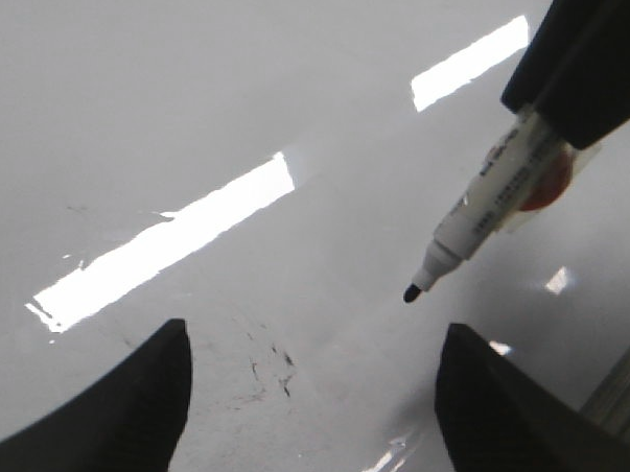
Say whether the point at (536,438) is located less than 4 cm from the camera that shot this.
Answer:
nope
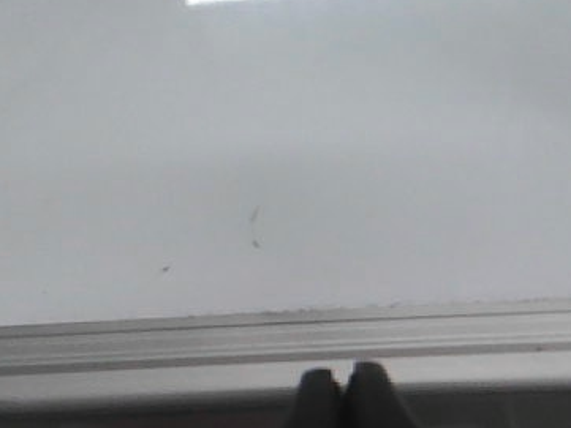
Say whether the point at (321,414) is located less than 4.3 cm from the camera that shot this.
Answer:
nope
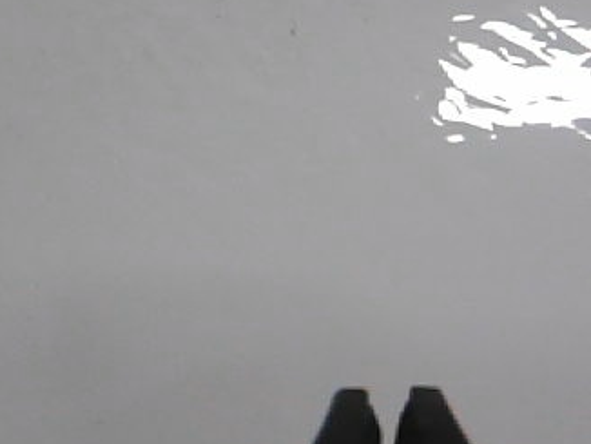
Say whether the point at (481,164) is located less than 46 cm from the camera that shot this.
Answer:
yep
